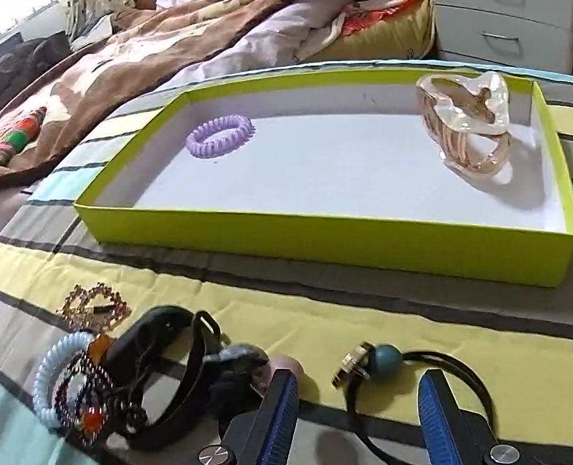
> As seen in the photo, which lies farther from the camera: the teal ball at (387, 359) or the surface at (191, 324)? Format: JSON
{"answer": "surface at (191, 324)"}
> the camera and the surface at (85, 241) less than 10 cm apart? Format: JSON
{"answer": false}
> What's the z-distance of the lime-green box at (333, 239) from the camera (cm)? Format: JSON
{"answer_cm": 16.2}
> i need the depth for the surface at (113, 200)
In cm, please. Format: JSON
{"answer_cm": 26.0}
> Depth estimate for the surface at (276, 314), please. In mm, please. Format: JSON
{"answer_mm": 166}
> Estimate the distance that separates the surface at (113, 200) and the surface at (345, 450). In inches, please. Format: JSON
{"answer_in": 8.9}
